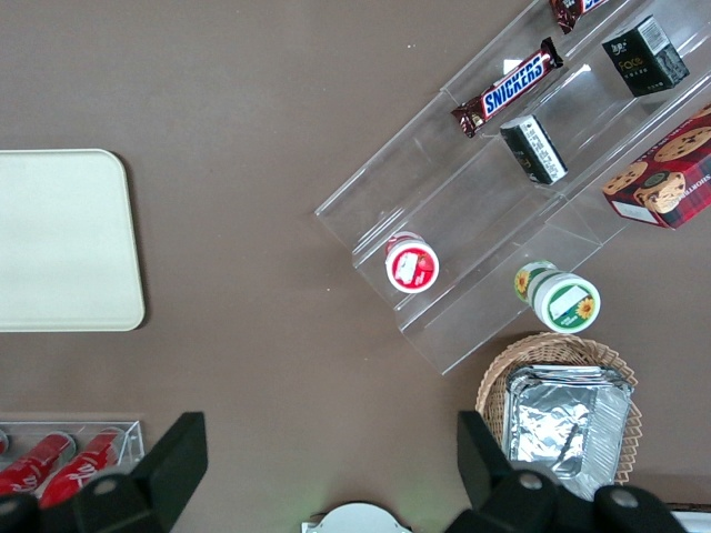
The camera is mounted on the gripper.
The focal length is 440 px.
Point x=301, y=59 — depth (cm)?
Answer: ~55.4 centimeters
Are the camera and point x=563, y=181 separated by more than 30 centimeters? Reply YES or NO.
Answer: YES
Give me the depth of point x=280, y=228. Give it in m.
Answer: ~0.612 meters
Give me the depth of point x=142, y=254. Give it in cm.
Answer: ~62.5 centimeters
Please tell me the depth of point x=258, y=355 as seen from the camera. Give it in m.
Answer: ~0.663 meters
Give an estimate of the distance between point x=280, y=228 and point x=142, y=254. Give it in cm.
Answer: ~20.0 centimeters
